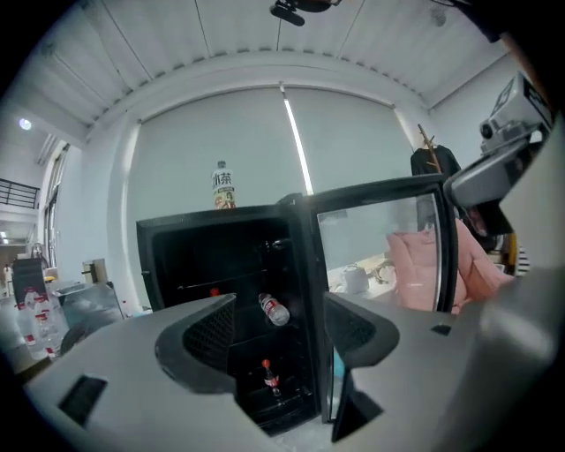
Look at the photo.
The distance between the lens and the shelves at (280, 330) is 382 mm.
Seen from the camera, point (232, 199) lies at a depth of 429 mm.
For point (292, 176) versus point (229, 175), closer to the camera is point (229, 175).
